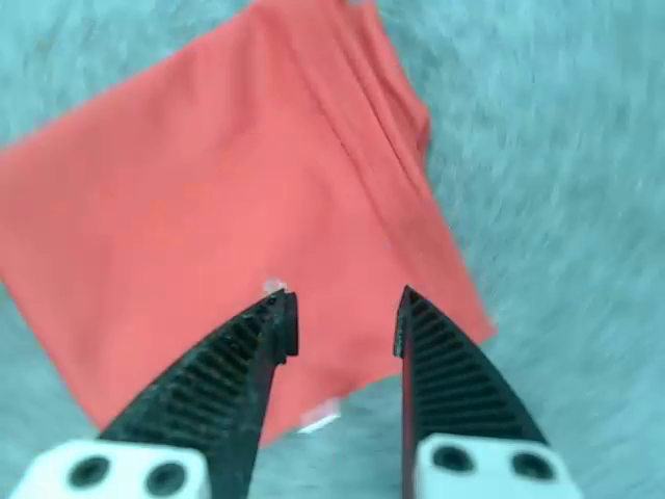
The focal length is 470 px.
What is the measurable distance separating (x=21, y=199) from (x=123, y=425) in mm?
152

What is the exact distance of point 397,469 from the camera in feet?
0.75

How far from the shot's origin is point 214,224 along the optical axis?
0.663 feet

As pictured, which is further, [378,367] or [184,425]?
[378,367]

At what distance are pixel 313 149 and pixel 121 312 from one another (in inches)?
4.29

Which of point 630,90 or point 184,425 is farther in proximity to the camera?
point 630,90

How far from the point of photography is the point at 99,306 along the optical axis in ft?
0.67

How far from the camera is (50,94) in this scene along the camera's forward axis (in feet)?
0.62

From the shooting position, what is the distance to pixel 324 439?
223mm

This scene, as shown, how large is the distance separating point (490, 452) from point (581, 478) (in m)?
0.21

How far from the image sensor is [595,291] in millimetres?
221

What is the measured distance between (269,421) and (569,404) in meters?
0.14

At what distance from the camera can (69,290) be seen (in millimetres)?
203

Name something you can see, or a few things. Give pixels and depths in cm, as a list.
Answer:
- red shirt [228,186]: 20.0 cm

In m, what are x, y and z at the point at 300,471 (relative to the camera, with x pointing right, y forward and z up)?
(-0.012, 0.225, -0.108)

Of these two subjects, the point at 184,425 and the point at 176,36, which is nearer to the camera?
the point at 184,425

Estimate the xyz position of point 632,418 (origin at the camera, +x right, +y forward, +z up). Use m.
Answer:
(0.152, 0.235, -0.087)

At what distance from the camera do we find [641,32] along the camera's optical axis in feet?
0.67
